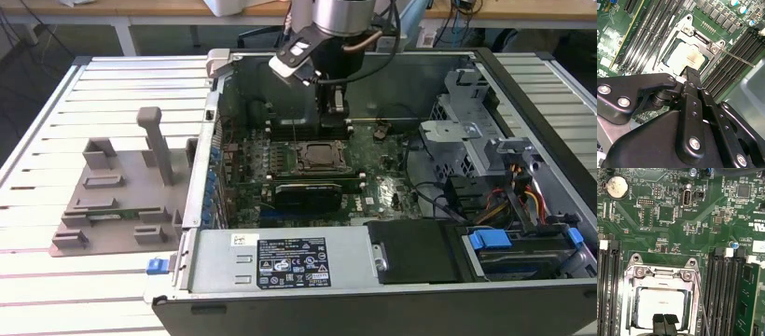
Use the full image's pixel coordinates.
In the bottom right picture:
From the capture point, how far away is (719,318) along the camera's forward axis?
0.223m

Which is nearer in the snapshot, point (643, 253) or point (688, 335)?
point (688, 335)

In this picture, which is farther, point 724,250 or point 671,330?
point 724,250

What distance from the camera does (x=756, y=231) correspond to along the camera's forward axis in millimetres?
222

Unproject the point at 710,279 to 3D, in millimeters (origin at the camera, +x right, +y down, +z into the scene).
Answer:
(29, 28, 217)

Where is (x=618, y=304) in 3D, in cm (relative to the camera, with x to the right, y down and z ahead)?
(-6.3, 5.3, 20.5)

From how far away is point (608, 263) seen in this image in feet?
0.647

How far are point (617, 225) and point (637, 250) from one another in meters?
0.032

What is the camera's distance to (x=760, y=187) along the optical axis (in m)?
0.217

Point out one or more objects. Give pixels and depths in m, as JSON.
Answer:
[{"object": "flat square silver-grey cpu", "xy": [655, 302], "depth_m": 0.204}, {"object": "green motherboard", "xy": [663, 215], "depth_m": 0.204}]

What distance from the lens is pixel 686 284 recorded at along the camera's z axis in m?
0.209

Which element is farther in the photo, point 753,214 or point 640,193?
point 753,214

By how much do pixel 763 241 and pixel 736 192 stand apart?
58 millimetres

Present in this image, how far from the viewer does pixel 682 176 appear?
203 mm

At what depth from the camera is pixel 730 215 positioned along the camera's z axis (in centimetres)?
21.5

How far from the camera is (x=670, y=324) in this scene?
141 mm

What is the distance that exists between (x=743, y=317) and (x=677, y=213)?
11.8 cm

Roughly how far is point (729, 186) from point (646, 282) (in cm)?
12.6
